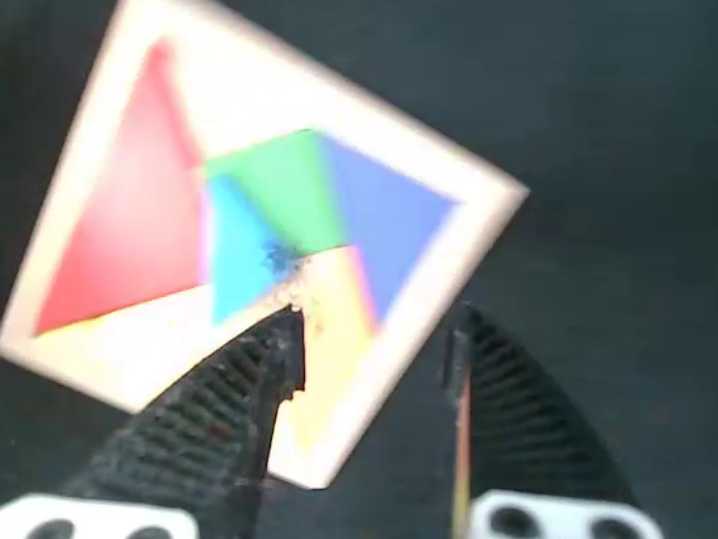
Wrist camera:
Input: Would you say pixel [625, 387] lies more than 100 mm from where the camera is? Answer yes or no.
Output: Yes
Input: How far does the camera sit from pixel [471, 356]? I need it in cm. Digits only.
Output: 11.5
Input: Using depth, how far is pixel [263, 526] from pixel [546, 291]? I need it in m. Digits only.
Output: 0.136
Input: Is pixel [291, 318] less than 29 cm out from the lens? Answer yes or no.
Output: Yes
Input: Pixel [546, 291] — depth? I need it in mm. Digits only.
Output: 194
